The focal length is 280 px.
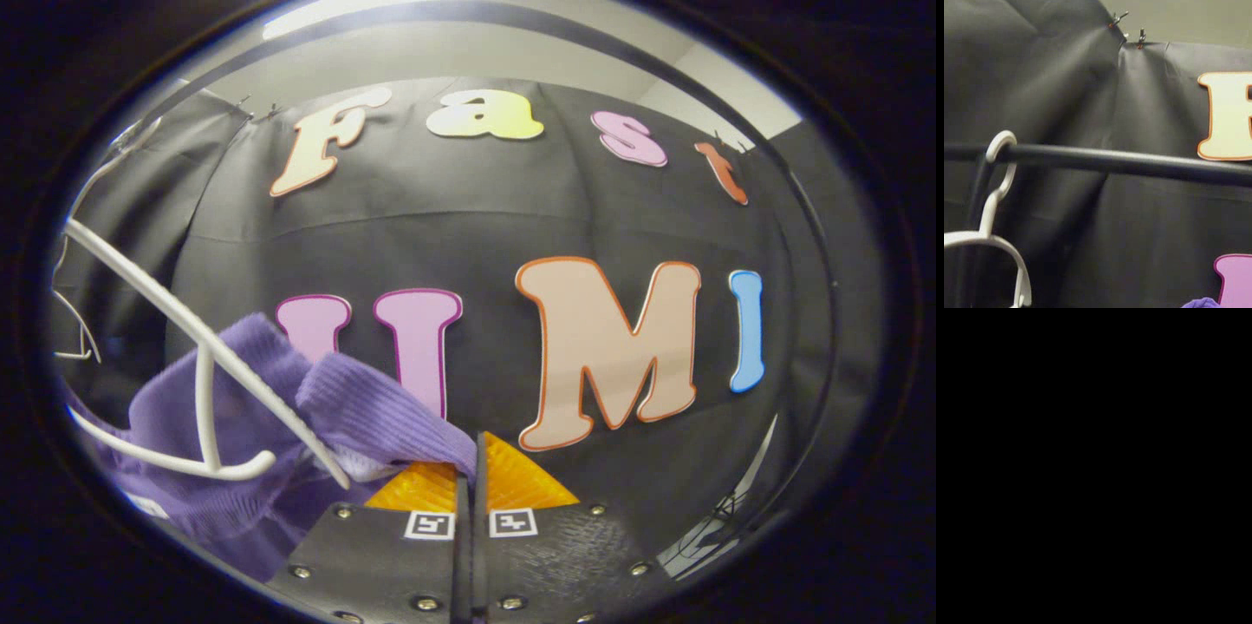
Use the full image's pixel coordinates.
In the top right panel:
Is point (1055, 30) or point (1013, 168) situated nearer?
point (1013, 168)

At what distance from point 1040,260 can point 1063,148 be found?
1.093ft

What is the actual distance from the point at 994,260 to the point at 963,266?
0.227m

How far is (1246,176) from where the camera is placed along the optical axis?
15.8 cm

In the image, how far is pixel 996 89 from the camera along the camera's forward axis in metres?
0.389

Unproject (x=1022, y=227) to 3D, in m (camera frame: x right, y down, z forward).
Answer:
(-0.123, 0.125, 0.407)

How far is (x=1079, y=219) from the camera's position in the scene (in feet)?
1.689

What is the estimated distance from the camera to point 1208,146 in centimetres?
59.2

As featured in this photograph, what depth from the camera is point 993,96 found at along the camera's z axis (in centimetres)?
38.1

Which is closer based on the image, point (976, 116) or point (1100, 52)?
point (976, 116)

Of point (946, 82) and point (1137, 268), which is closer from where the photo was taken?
point (946, 82)

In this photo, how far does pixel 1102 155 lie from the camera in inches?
7.05

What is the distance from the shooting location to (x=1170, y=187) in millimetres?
555

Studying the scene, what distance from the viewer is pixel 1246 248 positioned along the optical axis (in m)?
0.447

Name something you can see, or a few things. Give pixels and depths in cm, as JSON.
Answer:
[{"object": "black rail", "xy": [1204, 170], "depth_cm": 16.4}]

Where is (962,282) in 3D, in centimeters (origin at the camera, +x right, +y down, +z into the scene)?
(-9.9, 9.2, 15.2)

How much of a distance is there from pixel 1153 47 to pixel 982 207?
33.60 inches

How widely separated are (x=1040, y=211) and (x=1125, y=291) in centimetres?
24.1
